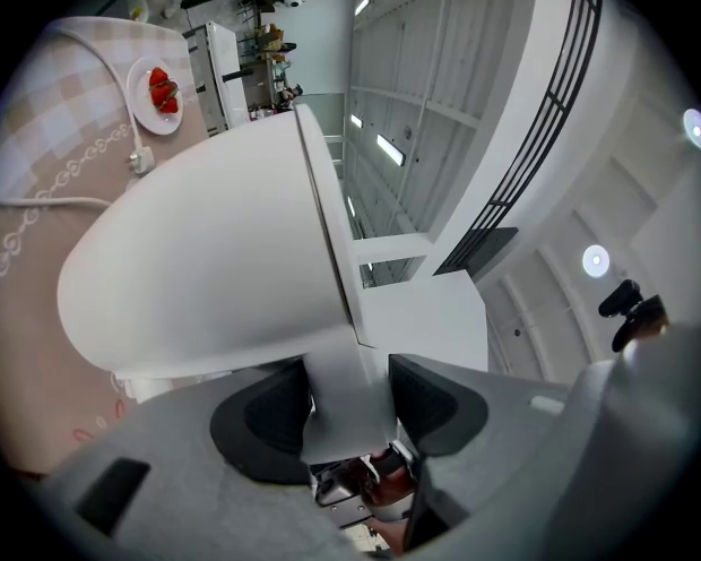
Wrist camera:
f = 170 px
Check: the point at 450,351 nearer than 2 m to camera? no
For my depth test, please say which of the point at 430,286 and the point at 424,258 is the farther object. the point at 430,286
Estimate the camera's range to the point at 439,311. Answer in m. 2.75 m
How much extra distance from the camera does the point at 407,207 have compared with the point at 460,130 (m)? 1.60 m
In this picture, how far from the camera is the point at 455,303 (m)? 2.83 m
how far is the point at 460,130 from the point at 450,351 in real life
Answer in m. 3.09 m
